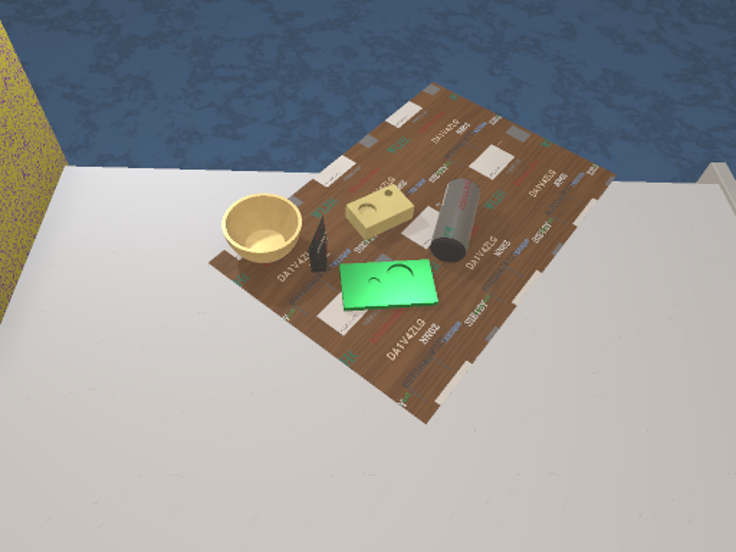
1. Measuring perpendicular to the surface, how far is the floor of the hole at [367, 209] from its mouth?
Approx. 0.8 cm.
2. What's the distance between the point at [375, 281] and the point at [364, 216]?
Approx. 10.6 cm.
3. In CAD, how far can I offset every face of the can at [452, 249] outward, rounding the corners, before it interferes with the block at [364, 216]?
Approx. 3.9 cm.
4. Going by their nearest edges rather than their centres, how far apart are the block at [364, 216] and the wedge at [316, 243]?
Approx. 6.2 cm.
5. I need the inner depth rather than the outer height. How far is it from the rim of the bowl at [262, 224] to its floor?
Approx. 5.0 cm.
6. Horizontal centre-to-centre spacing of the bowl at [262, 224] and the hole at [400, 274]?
Approx. 20.3 cm.
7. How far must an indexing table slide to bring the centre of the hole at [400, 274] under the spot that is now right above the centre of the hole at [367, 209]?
Approx. 11.5 cm.
